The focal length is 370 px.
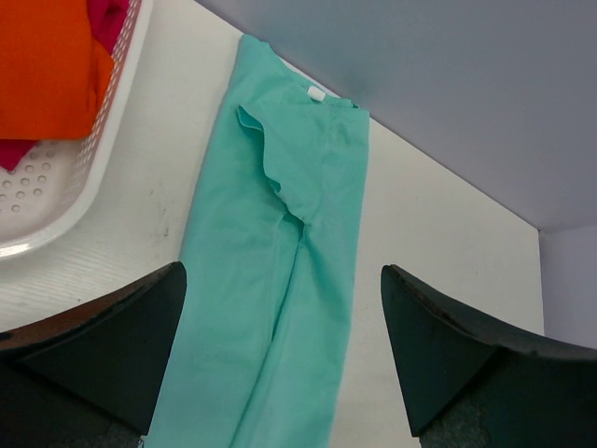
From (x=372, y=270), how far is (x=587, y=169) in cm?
41.4

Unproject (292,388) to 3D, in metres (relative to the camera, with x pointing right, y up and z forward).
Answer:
(-0.005, -0.180, 0.411)

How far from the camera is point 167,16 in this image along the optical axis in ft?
1.343

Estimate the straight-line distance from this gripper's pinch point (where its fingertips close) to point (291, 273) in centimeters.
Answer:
29.3

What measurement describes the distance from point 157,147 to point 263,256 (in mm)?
162

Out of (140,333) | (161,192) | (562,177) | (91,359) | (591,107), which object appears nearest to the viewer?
(91,359)

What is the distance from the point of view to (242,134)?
431 mm

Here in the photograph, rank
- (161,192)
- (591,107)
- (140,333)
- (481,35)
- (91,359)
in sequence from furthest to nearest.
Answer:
(591,107), (481,35), (161,192), (140,333), (91,359)

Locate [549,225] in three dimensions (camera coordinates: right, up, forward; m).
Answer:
(0.580, 0.006, 0.830)

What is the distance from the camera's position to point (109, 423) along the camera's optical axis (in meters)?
0.089

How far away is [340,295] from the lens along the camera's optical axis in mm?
474

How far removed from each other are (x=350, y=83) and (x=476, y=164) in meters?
0.293

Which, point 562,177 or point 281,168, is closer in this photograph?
point 281,168

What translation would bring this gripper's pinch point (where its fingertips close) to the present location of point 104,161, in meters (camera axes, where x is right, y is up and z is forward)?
(-0.133, 0.065, 0.113)

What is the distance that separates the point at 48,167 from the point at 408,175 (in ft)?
1.628

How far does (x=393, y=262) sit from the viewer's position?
547mm

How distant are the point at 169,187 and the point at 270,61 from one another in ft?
0.711

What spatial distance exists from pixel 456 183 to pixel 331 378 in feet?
1.461

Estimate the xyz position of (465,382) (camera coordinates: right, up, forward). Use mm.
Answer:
(35, -32, 75)

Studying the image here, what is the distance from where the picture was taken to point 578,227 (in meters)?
0.815

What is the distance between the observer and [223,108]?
42.5cm

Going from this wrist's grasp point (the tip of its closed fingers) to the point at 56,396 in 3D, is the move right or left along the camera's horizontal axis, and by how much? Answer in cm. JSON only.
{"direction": "left", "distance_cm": 4.1}

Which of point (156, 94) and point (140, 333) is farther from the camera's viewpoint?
point (156, 94)

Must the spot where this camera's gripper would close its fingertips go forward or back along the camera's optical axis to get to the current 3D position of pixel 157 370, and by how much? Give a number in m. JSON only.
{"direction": "back", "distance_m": 0.030}

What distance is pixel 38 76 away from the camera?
0.904 ft

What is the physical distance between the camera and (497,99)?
0.491 m

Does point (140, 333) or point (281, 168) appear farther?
point (281, 168)
